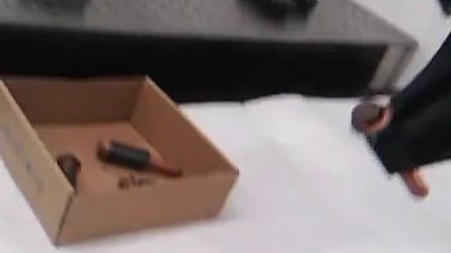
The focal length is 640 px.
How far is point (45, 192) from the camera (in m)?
0.437
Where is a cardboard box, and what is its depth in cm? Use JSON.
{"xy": [49, 120], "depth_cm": 55.0}
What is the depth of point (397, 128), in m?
0.301
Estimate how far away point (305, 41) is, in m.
0.804
